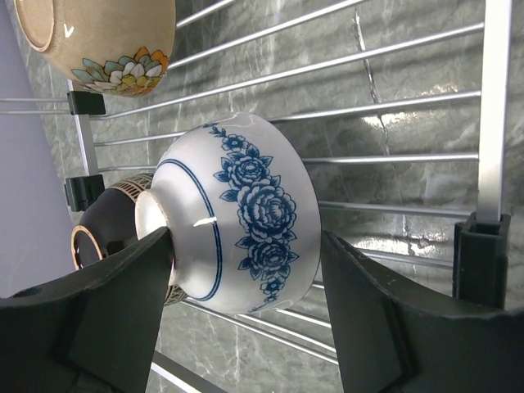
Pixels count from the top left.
Input: Which image half, right or left, should the arm drop a lid in so it is on the other side from the part of the dish rack at (x=86, y=106)?
Output: right
Input: To move the dish rack at (x=86, y=106) to the centre of the picture, should it be slid left or right?
Output: right
